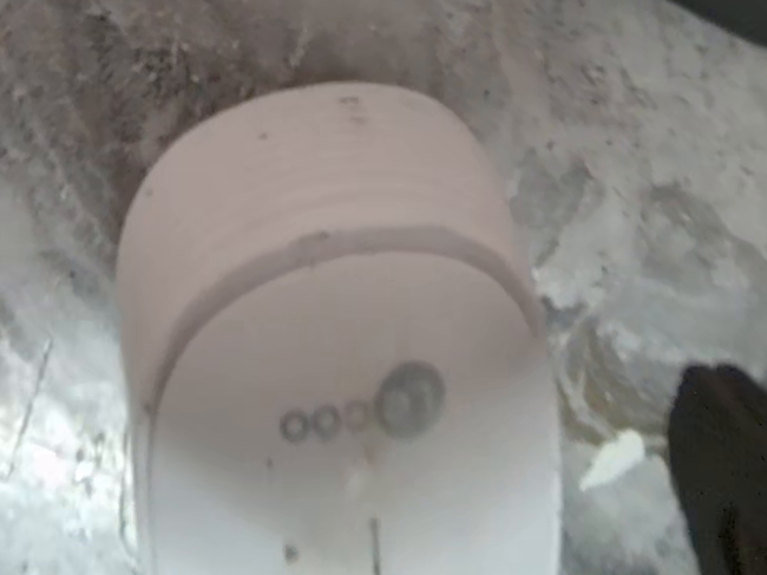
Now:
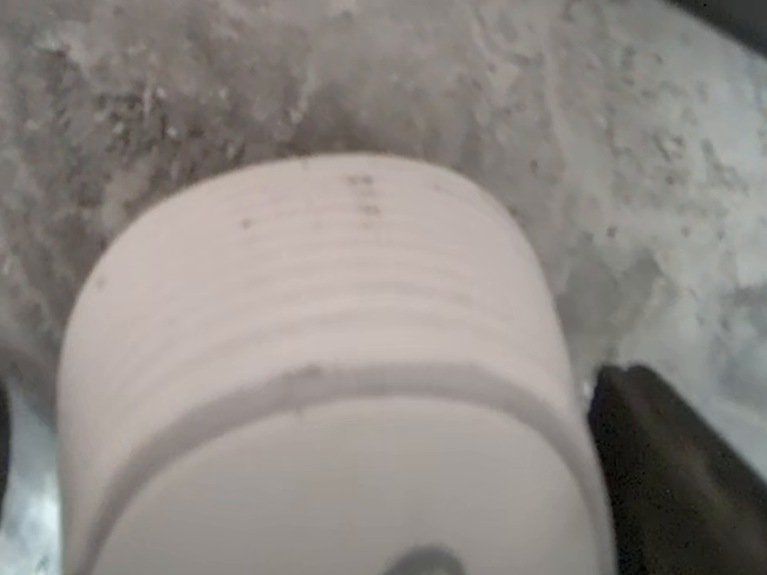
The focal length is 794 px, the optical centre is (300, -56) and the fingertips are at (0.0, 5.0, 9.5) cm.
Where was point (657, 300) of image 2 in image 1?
[589, 198]
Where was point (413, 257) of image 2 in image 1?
[393, 152]
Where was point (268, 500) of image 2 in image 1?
[292, 334]
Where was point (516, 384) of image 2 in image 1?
[474, 240]
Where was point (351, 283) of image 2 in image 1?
[346, 172]
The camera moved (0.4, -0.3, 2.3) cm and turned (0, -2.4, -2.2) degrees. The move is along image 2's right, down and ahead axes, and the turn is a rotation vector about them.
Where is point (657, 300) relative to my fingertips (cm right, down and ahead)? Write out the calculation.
In image 1: (589, 198)
Lens distortion: small
Without the rotation = (589, 198) rotated by (0, 2.4, 2.2) degrees = (617, 214)
Disparity in y = 214 - 300 = -86 px
Pixels from centre = 214 - (-56) = 270 px
Depth = (focal length * move down - pixels from centre * move ahead) / disparity = (794 * (-0.3) - 270 * 2.3) / (-86) = (-238.2 - 621) / (-86) = -859.2 / (-86) = 10.0 cm
Right of the camera ~ 4.5 cm
Down from the camera ~ 4.2 cm
From the fingertips = (right, down, depth) - fingertips = (4.5, 4.2, 10.0) - (0.0, 5.0, 9.5) = (4.5, -0.8, 0.5) cm
Between the fingers? maybe
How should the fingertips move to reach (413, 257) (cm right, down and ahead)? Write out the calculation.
In image 1: (393, 152)
Lens distortion: small
Without the rotation = (393, 152) rotated by (0, 2.4, 2.2) degrees = (419, 157)
Disparity in y = 157 - 257 = -100 px
Pixels from centre = 157 - (-56) = 213 px
Depth = (focal length * move down - pixels from centre * move ahead) / disparity = (794 * (-0.3) - 213 * 2.3) / (-100) = (-238.2 - 489.9) / (-100) = -728.1 / (-100) = 7.3 cm
Right of the camera ~ 1.0 cm
Down from the camera ~ 2.7 cm
From the fingertips = (right, down, depth) - fingertips = (1.0, 2.7, 7.3) - (0.0, 5.0, 9.5) = (1.0, -2.3, -2.2) cm
Between the fingers? no
